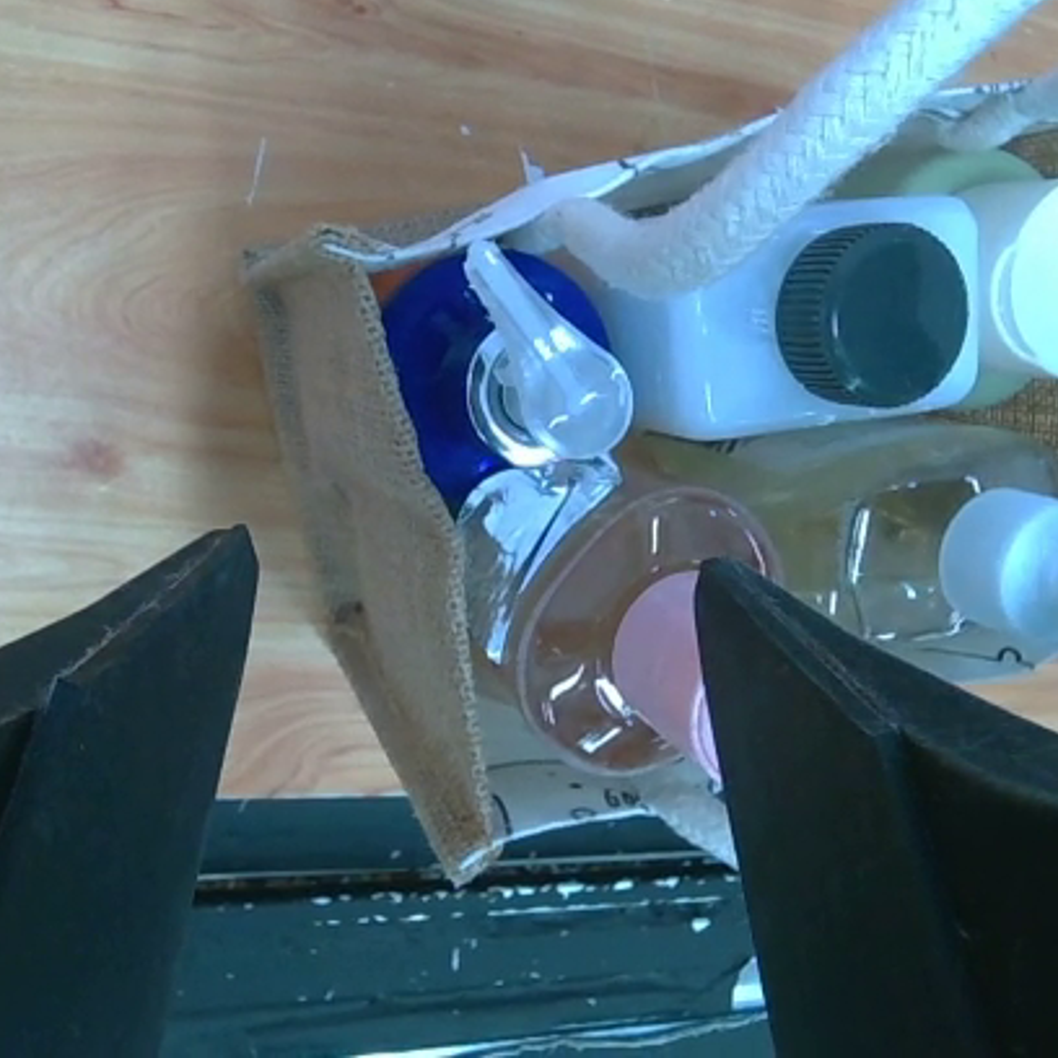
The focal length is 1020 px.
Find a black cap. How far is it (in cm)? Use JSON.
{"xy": [872, 299], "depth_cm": 18.6}
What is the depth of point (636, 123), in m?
0.359
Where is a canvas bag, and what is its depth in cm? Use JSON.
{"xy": [481, 784], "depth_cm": 20.3}
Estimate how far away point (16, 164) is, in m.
0.302
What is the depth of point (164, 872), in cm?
11.2
